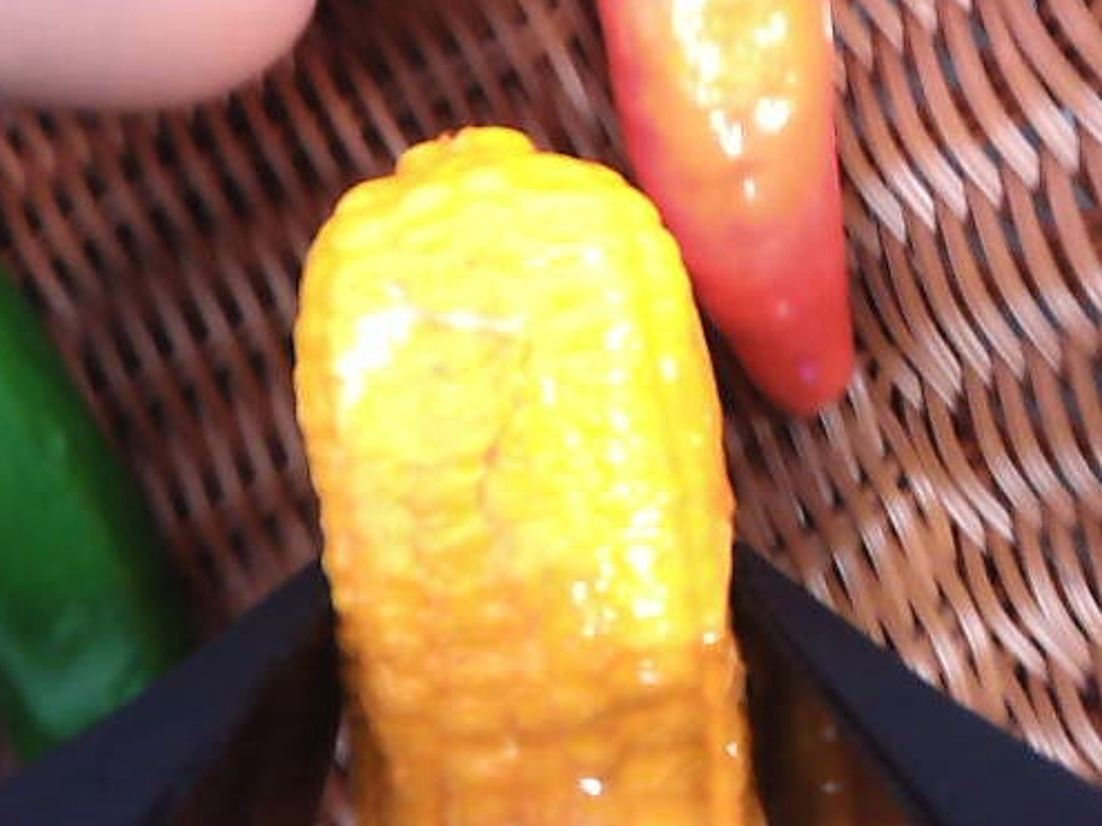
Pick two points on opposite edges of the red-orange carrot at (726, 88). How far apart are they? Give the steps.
Real size ≈ 2.7 cm
Endpoints: (622, 118), (835, 58)
Apparent size = √((835 - 622)² + (118 - 58)²) = 221 px
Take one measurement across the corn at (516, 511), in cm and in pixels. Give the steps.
Real size ≈ 3.9 cm
Endpoints: (323, 539), (729, 481)
Apparent size = √((729 - 323)² + (539 - 481)²) = 410 px
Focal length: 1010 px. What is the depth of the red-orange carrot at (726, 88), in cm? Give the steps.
Distance = focal length × real size / apparent size = 1010 × 2.7 / 221 = 12.3 cm
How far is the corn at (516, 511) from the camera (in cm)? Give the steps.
Distance = focal length × real size / apparent size = 1010 × 3.9 / 410 = 9.6 cm
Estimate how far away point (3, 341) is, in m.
0.127
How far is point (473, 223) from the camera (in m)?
0.093
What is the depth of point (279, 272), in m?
0.147
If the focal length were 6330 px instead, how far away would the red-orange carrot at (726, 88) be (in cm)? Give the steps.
Distance = focal length × real size / apparent size = 6330 × 2.7 / 221 = 77.3 cm
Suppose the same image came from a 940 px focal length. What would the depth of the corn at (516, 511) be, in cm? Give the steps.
Distance = focal length × real size / apparent size = 940 × 3.9 / 410 = 8.9 cm
